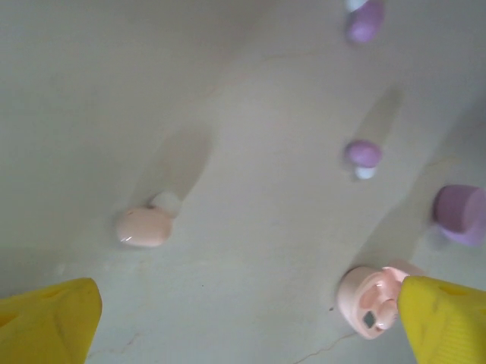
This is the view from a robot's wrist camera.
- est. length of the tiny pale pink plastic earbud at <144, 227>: 2.8 cm
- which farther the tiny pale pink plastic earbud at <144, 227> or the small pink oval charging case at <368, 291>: the small pink oval charging case
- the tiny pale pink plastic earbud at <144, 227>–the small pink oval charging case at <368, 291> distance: 15.3 cm
